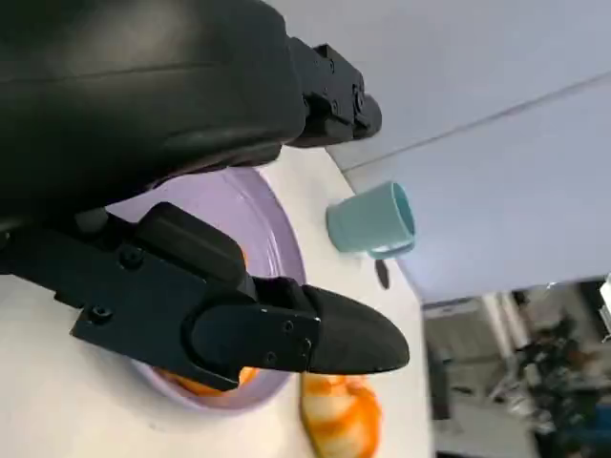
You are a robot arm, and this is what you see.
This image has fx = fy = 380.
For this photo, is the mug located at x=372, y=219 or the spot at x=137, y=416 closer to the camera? The spot at x=137, y=416
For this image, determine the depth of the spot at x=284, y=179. Approximately 41.9 cm
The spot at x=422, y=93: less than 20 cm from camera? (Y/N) N
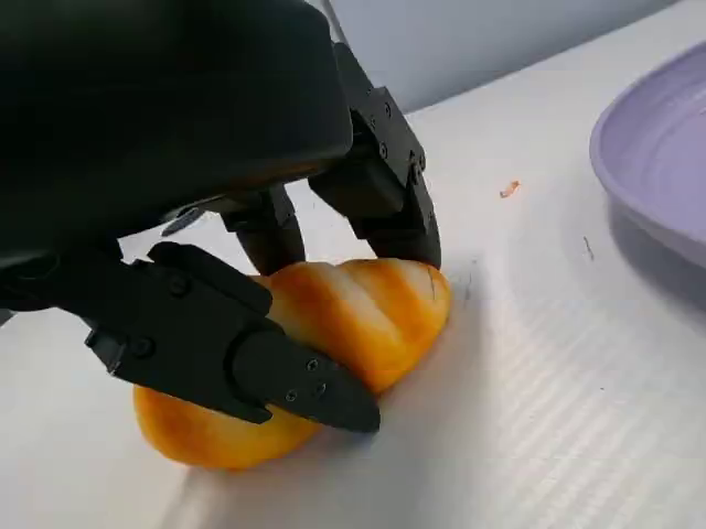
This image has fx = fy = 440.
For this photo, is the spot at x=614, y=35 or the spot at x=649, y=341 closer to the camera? The spot at x=649, y=341
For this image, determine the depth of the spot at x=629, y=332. Approximately 11.1 cm
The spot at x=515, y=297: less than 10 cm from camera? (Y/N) N
